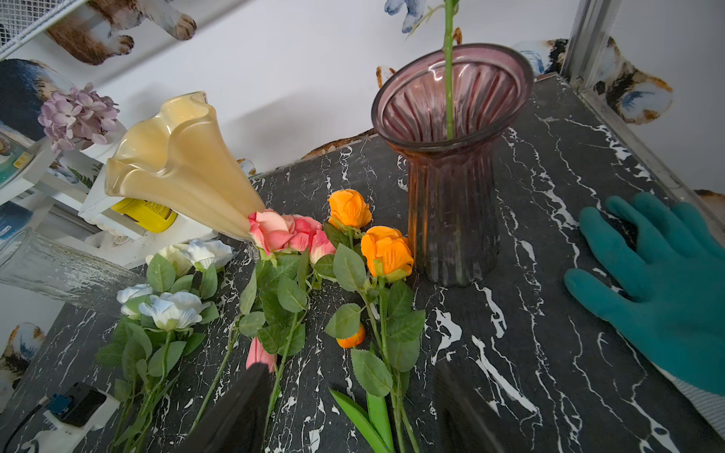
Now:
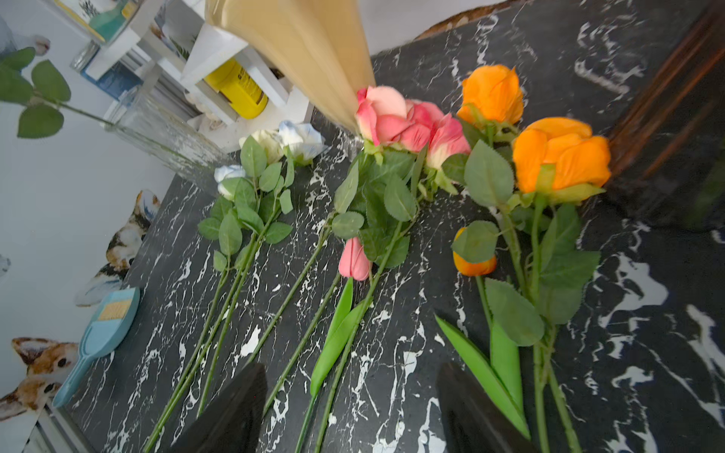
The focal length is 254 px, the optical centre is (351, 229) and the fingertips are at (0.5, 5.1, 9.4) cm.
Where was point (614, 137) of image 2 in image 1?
[409, 236]
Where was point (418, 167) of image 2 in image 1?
[304, 266]
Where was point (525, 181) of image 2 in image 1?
[371, 269]
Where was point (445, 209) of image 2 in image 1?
[331, 294]
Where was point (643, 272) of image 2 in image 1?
[448, 318]
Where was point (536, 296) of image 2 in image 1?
[386, 354]
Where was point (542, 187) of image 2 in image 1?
[379, 272]
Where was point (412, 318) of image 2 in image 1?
[314, 397]
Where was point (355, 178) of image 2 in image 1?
[254, 283]
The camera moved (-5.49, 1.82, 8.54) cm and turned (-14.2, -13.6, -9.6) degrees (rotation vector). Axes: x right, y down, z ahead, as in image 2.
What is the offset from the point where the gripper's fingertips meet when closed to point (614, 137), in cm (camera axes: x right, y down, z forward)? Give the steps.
In image 1: (409, 236)
Lens distortion: small
With the camera's turn undone = (409, 236) rotated by (14.2, 13.6, 9.6) degrees = (483, 186)
Disparity in x = 483 − 614 = -131 px
Pixels from centre = 483 − 351 = 132 px
Depth = (focal length × move right − pixels from centre × move ahead) ÷ disparity = (254 × (-5.49) − 132 × 8.54) ÷ (-131) = (-1394.46 − 1127.28) ÷ (-131) = -2521.74 ÷ (-131) = 19.2 cm
Right of the camera ≈ 20.0 cm
Down from the camera ≈ -6.5 cm
From the fingertips = (right, down, depth) − fingertips = (20.0, -6.5, 19.2) − (0.5, 5.1, 9.4) = (19.5, -11.6, 9.8) cm
If I closed now, would that point be between the fingertips? no
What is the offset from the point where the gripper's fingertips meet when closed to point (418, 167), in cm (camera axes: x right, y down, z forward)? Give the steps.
In image 1: (304, 266)
Lens distortion: small
With the camera's turn undone = (304, 266) rotated by (14.2, 13.6, 9.6) degrees = (365, 199)
Disparity in x = 365 − 418 = -53 px
Pixels from centre = 365 − 351 = 14 px
Depth = (focal length × move right − pixels from centre × move ahead) ÷ disparity = (254 × (-5.49) − 14 × 8.54) ÷ (-53) = (-1394.46 − 119.56) ÷ (-53) = -1514.02 ÷ (-53) = 28.6 cm
Right of the camera ≈ 7.5 cm
Down from the camera ≈ -6.5 cm
From the fingertips = (right, down, depth) − fingertips = (7.5, -6.5, 28.6) − (0.5, 5.1, 9.4) = (7.0, -11.6, 19.2) cm
If I closed now, would that point be between the fingertips? no
